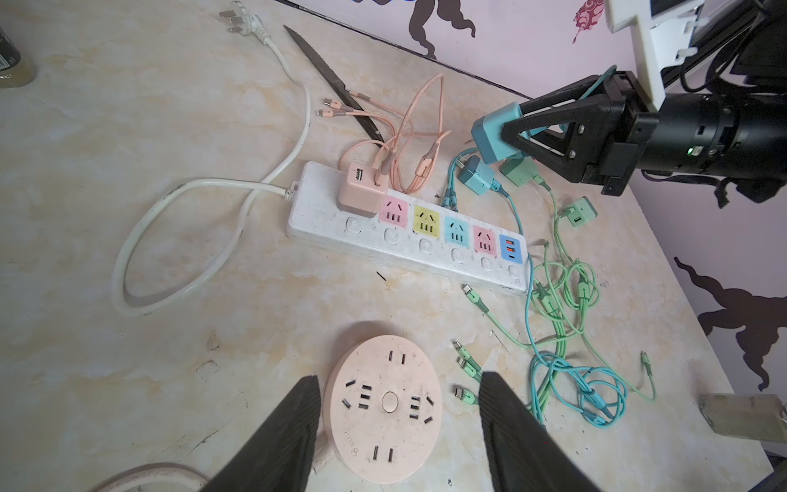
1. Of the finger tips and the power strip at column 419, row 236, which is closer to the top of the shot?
the power strip at column 419, row 236
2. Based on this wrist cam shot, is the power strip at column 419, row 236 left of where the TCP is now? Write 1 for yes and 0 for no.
0
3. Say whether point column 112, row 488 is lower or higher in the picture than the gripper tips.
lower
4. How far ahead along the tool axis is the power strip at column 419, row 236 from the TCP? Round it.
21 cm
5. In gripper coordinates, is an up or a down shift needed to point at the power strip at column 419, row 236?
down
